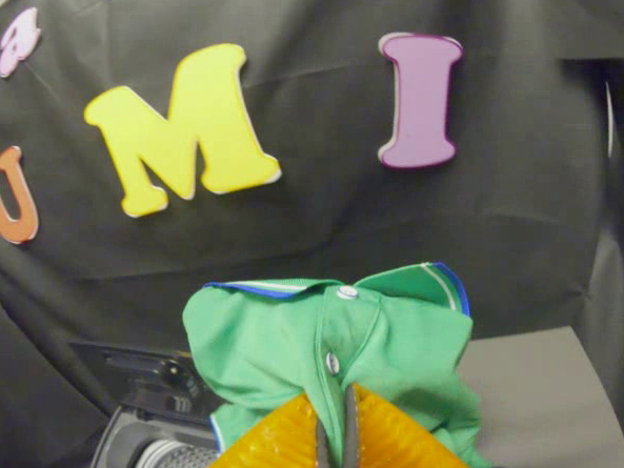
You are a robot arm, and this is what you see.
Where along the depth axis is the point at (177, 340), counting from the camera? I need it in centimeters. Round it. 85
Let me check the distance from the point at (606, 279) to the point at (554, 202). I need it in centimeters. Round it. 23
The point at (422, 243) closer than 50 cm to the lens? no
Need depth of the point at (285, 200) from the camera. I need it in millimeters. 610
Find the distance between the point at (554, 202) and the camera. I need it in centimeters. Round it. 50
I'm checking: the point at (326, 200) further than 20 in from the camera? yes
